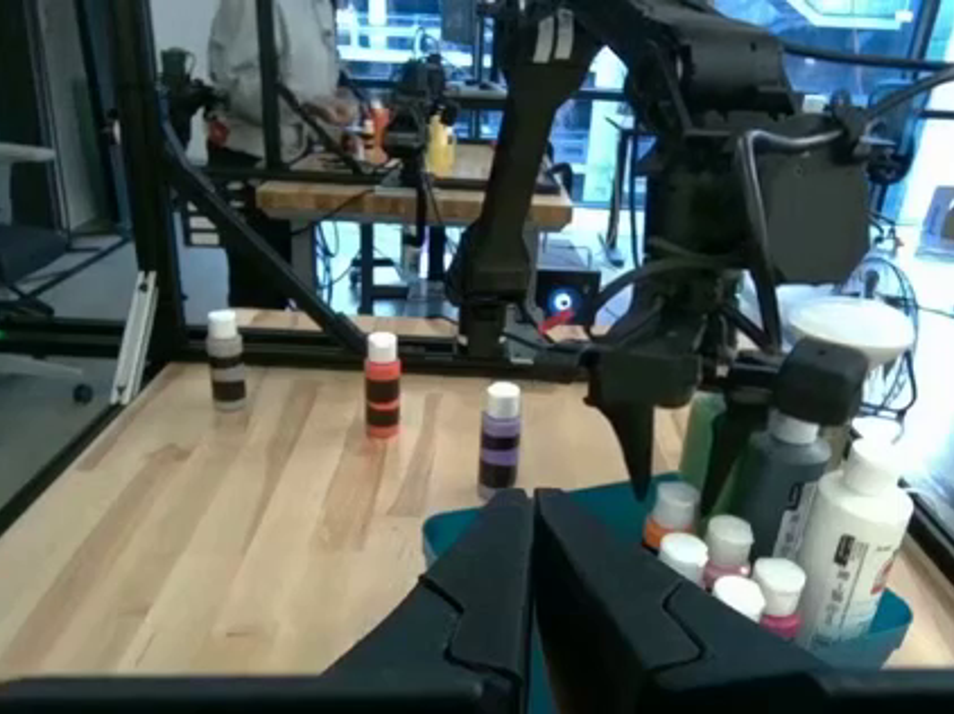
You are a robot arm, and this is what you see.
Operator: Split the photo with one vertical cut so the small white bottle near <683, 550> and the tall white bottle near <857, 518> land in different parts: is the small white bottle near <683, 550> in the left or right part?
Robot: left
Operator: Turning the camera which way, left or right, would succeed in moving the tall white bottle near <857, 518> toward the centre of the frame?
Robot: right
